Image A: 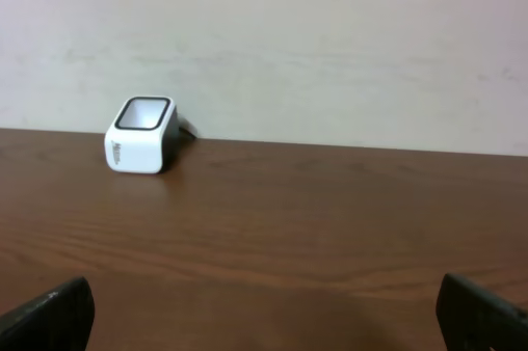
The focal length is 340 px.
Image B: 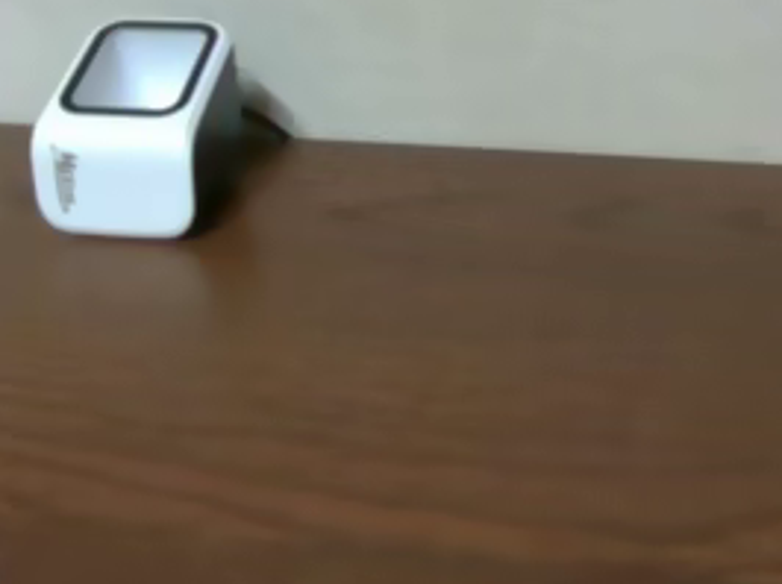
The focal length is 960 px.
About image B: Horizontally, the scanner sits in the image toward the left.
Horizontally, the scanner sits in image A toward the left.
